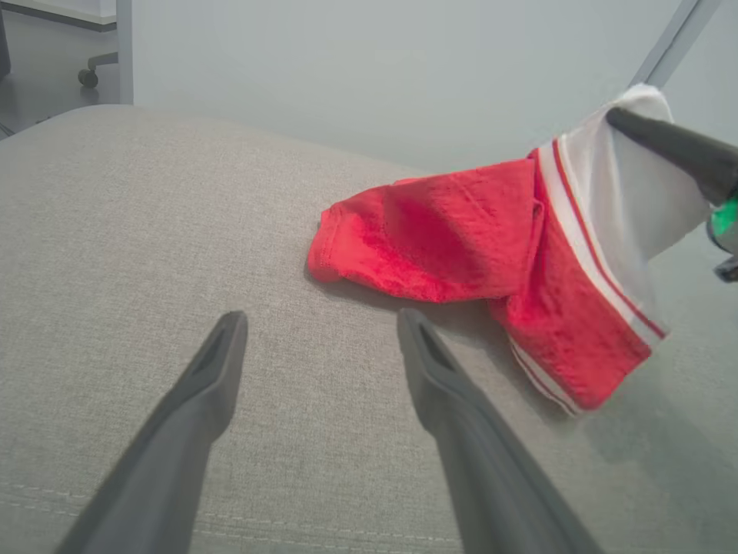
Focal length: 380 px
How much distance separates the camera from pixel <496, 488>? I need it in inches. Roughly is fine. 2 inches.
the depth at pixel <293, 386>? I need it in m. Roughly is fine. 0.21 meters.
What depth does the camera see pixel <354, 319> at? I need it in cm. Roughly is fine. 25 centimeters.
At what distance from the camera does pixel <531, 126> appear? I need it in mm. 833 millimeters.
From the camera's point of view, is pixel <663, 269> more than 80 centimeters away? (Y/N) N.
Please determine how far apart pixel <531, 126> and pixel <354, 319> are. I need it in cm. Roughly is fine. 76 centimeters.
